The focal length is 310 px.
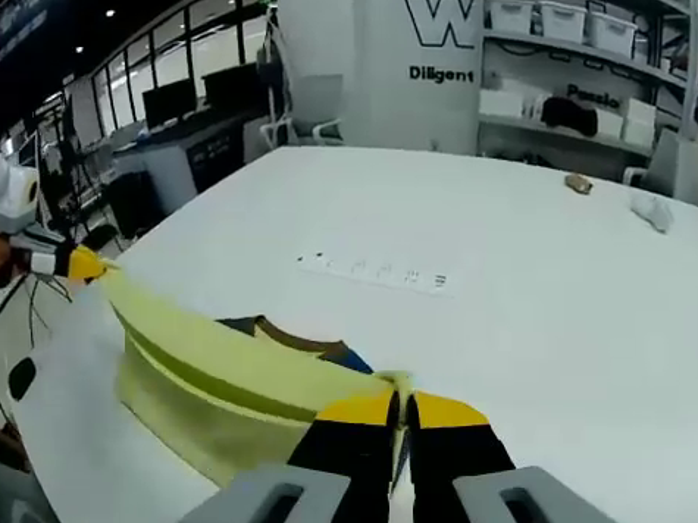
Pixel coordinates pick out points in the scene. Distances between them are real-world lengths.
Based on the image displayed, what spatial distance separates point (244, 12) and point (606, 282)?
4.055 meters

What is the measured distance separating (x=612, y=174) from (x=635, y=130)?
61.5 cm

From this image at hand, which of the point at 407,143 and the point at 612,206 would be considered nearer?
the point at 612,206

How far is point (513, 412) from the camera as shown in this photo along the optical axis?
0.255m

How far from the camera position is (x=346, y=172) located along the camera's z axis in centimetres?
80.5

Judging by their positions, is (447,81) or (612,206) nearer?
(612,206)

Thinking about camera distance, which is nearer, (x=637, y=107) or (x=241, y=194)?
(x=241, y=194)

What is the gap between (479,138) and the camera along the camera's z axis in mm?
2109

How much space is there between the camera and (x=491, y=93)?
4.927 ft

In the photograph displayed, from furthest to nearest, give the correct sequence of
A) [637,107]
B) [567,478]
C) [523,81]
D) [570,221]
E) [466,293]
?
[523,81], [637,107], [570,221], [466,293], [567,478]

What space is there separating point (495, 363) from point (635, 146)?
2013 millimetres

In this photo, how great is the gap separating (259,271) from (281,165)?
21.02 inches

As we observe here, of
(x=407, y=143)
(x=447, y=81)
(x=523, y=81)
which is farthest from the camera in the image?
(x=407, y=143)

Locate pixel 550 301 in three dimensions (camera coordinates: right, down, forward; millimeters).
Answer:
(277, 59, 363)

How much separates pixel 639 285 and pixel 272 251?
25.33 inches

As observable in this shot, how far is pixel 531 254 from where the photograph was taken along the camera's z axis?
45.1 cm

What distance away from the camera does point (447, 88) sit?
207.5cm

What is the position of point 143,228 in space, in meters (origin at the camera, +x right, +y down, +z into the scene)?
(-1.844, -0.271, 2.310)

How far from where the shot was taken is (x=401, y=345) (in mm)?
350

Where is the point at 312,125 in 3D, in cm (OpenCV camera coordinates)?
(-30.3, -103.2, 220.8)

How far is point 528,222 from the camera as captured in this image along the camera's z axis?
0.528 m

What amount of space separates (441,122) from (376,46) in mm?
849

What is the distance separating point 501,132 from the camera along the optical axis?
1.991 metres
